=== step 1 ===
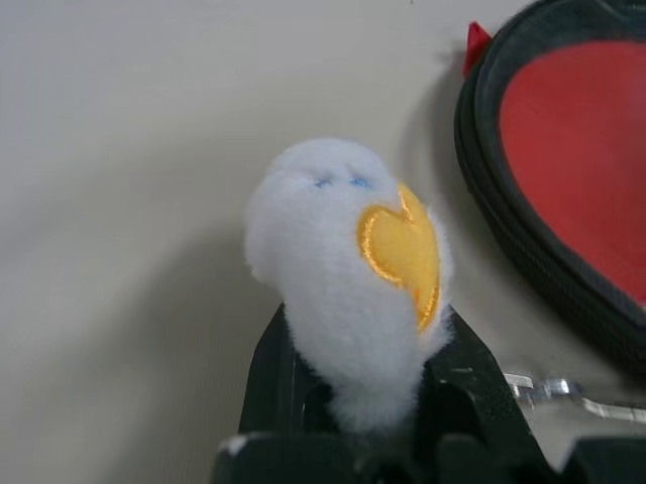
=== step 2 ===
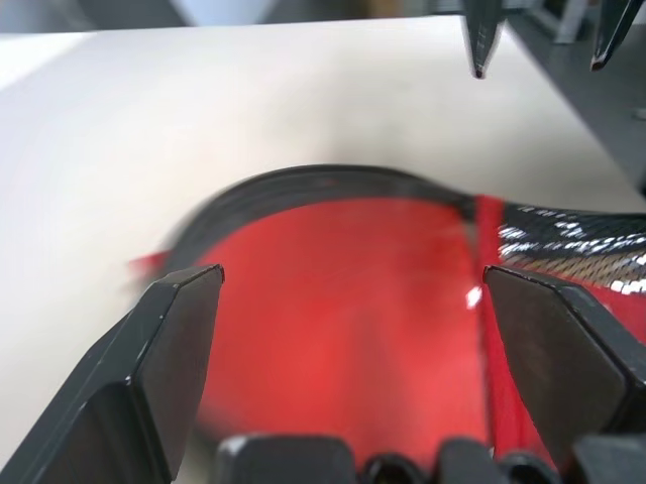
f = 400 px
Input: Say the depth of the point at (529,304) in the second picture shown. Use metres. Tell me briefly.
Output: Close to 0.083 m.
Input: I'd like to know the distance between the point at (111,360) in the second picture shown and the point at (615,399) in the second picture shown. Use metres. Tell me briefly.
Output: Approximately 0.078 m.
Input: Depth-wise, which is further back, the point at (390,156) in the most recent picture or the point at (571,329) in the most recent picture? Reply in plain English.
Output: The point at (390,156) in the most recent picture, I'd say.
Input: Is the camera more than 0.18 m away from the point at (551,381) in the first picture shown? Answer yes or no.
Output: no
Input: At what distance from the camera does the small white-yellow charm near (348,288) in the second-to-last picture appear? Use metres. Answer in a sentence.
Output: That's 0.059 m.
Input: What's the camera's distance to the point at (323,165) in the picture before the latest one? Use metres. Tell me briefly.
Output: Somewhere near 0.071 m.
